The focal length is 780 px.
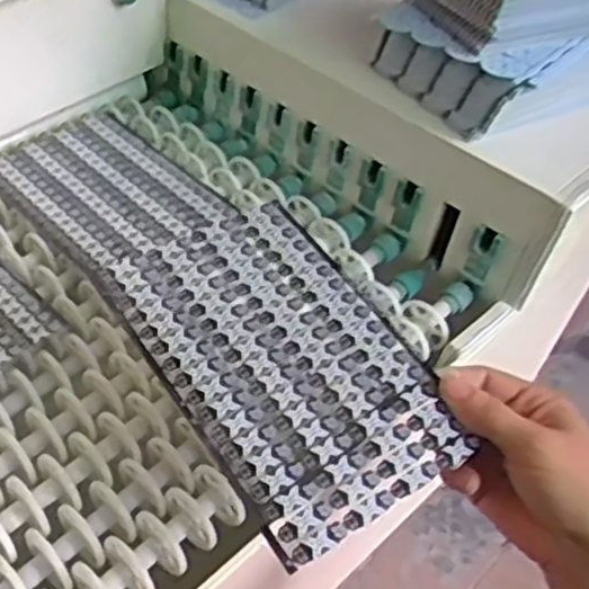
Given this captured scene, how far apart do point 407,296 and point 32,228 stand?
30.3 cm

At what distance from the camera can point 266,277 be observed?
47.6cm

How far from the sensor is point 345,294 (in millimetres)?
483

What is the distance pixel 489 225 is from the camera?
611 mm

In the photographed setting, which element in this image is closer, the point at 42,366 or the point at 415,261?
the point at 42,366

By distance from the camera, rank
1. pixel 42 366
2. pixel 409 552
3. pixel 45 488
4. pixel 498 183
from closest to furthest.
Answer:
pixel 45 488 → pixel 42 366 → pixel 498 183 → pixel 409 552

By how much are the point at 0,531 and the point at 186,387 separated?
146 millimetres

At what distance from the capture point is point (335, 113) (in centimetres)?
65.1

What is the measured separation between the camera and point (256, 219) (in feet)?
1.656

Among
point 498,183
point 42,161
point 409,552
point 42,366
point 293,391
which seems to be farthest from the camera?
point 409,552

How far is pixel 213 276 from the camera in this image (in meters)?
0.466

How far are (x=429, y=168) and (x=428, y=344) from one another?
133mm

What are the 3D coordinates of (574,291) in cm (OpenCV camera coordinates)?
(25.7, -0.5, 79.2)

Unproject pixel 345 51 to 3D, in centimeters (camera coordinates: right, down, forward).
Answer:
(4.1, -21.0, 68.0)

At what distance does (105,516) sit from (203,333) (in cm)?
13.5

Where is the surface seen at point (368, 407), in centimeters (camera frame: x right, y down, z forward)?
(3.8, 6.0, 44.1)

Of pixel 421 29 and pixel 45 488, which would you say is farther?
pixel 421 29

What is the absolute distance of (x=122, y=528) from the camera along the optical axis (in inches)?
18.71

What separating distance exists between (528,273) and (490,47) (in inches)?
6.50

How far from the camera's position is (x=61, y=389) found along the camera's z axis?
509 mm

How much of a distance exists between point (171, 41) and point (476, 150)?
324mm

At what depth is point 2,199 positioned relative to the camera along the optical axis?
62.1 centimetres
